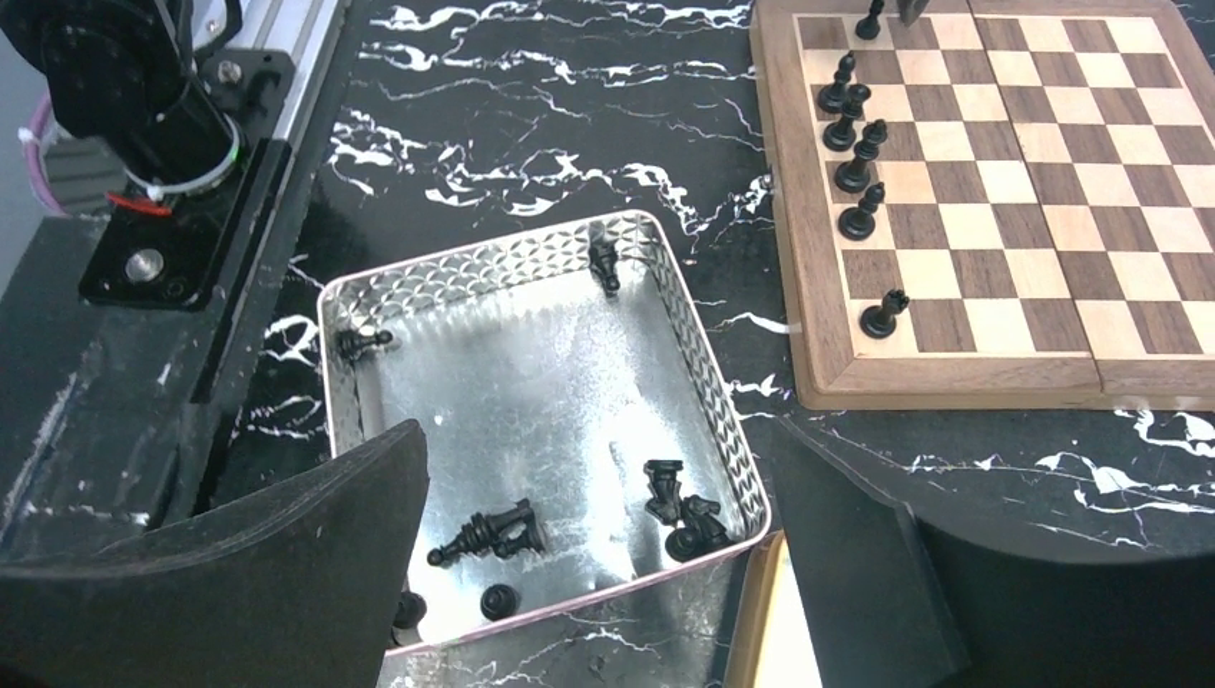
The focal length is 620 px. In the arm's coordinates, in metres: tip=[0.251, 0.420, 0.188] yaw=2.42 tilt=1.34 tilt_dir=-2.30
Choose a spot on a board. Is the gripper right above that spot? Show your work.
Board: pixel (1043, 218)
Going straight down, the gripper lands at: (593, 544)
Error right in the image: about 0.251 m
Error up in the image: about 0.169 m
Image right, in the arm's axes = (cos(yaw), sin(yaw)) = (cos(2.42), sin(2.42)) = (-0.751, 0.661)
Image up, in the arm's axes = (-sin(yaw), cos(yaw)) = (-0.661, -0.751)
Move = error right * image right + error up * image up = 0.251 * (-0.751, 0.661) + 0.169 * (-0.661, -0.751) = (-0.300, 0.039) m
Target = tip + move = (0.251, 0.420) + (-0.300, 0.039) = (-0.049, 0.459) m
Distance to move = sqrt((-0.300)^2 + 0.039^2) = 0.303 m
Lined up (within 0.02 m)? 0.303 >= 0.02, so no
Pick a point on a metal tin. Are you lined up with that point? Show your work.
Metal tin: pixel (555, 379)
Going straight down, the gripper lands at: (593, 544)
Error right in the image: about -0.020 m
Error up in the image: about 0.083 m
Image right, in the arm's axes = (cos(yaw), sin(yaw)) = (cos(2.42), sin(2.42)) = (-0.751, 0.661)
Image up, in the arm's axes = (-sin(yaw), cos(yaw)) = (-0.661, -0.751)
Move = error right * image right + error up * image up = -0.020 * (-0.751, 0.661) + 0.083 * (-0.661, -0.751) = (-0.040, -0.076) m
Target = tip + move = (0.251, 0.420) + (-0.040, -0.076) = (0.211, 0.344) m
Distance to move = sqrt((-0.040)^2 + (-0.076)^2) = 0.086 m
Lined up (within 0.02 m)? 0.086 >= 0.02, so no
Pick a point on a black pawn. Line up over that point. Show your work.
Black pawn: pixel (854, 222)
Going straight down, the gripper lands at: (593, 544)
Error right in the image: about 0.139 m
Error up in the image: about 0.160 m
Image right, in the arm's axes = (cos(yaw), sin(yaw)) = (cos(2.42), sin(2.42)) = (-0.751, 0.661)
Image up, in the arm's axes = (-sin(yaw), cos(yaw)) = (-0.661, -0.751)
Move = error right * image right + error up * image up = 0.139 * (-0.751, 0.661) + 0.160 * (-0.661, -0.751) = (-0.210, -0.028) m
Target = tip + move = (0.251, 0.420) + (-0.210, -0.028) = (0.041, 0.392) m
Distance to move = sqrt((-0.210)^2 + (-0.028)^2) = 0.212 m
Lined up already (within 0.02 m)? 0.212 >= 0.02, so no
